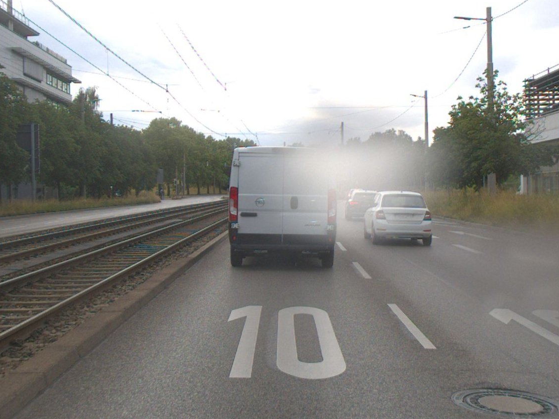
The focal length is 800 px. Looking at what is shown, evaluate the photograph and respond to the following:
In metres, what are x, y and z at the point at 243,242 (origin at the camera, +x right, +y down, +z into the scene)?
(-0.64, 0.55, 14.29)

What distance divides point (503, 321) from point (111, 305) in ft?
15.3

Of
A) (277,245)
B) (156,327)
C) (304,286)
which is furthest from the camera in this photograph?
(277,245)

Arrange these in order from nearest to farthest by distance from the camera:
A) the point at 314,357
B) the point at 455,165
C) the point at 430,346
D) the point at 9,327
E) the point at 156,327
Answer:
the point at 314,357, the point at 430,346, the point at 156,327, the point at 9,327, the point at 455,165

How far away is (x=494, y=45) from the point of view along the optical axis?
46883 mm

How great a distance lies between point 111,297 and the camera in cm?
1123

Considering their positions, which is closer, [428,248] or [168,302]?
[168,302]

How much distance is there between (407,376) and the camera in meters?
6.62

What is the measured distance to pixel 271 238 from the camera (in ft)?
46.9

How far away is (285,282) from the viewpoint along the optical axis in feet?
42.1

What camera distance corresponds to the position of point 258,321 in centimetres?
926

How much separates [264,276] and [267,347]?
6.04 metres

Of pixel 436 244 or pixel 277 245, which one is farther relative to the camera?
pixel 436 244

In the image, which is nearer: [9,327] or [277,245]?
[9,327]

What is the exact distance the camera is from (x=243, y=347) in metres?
7.68

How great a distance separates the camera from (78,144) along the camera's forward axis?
79.3 metres

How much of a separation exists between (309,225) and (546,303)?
15.1 ft

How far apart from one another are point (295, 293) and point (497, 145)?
3030 centimetres

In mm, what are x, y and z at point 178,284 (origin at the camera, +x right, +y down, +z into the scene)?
(-1569, 1114, 12537)

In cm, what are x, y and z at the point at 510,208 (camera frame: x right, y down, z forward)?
(938, -5, 3253)

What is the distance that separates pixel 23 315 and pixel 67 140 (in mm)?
65363

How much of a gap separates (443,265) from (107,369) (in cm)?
1055

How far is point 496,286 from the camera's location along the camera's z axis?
42.5ft
